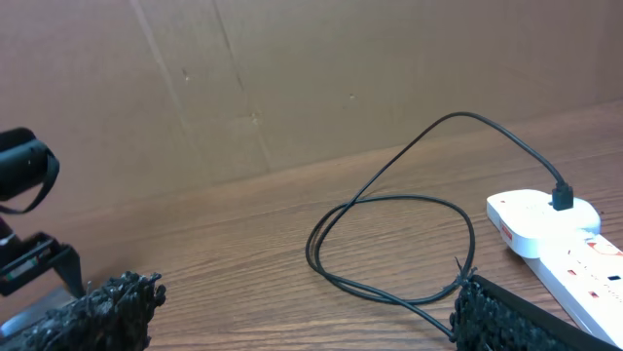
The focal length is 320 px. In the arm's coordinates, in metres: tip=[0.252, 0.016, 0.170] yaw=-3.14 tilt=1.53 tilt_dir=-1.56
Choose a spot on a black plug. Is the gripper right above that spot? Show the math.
Black plug: at (563, 191)
Going straight down, the gripper lands: below the image
Gap right in the image ≈ 0.190 m
Gap up in the image ≈ 0.161 m
Image right, in the arm's axes = (cos(yaw), sin(yaw)) = (cos(-3.14), sin(-3.14)) = (-1.000, -0.002)
Image up, in the arm's axes = (-sin(yaw), cos(yaw)) = (0.002, -1.000)
Move = gap right × image right + gap up × image up = 0.190 × (-1.000, -0.002) + 0.161 × (0.002, -1.000) = (-0.190, -0.161) m
Goal = tip + move = (0.252, 0.016) + (-0.190, -0.161) = (0.062, -0.145) m
Length of the move = √((-0.190)² + (-0.161)²) = 0.249 m
Lined up (within 0.02 m)? 0.249 ≥ 0.02, so no
